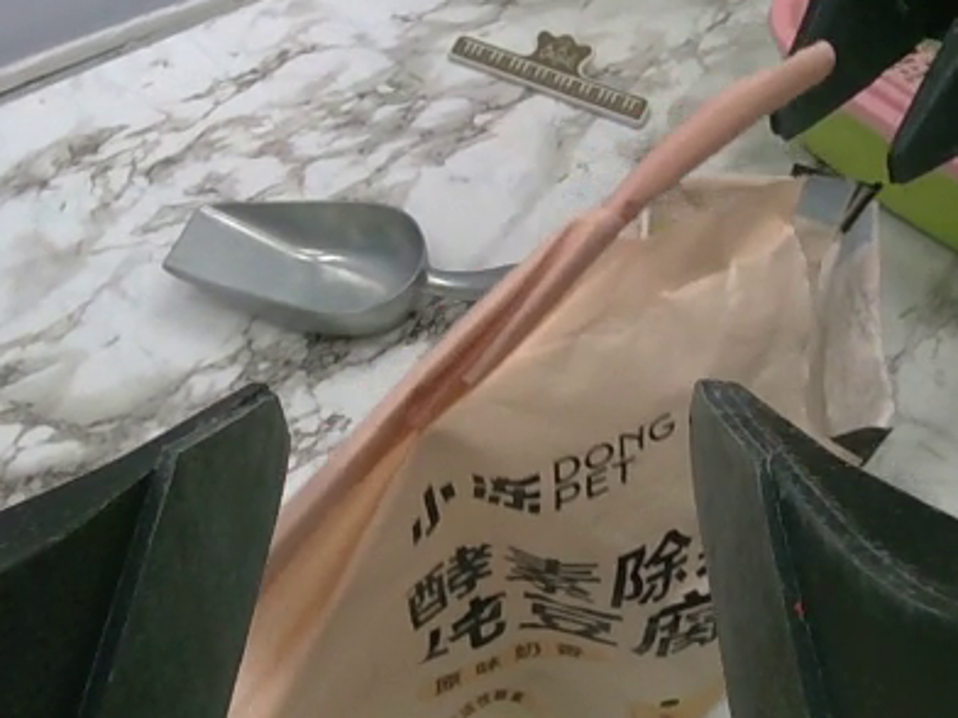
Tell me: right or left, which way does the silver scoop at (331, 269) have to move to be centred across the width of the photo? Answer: right
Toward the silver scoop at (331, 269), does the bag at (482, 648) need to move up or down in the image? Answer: up
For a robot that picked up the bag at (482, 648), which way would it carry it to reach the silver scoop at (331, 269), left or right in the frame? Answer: left
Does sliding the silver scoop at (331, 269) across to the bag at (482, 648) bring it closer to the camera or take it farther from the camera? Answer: closer
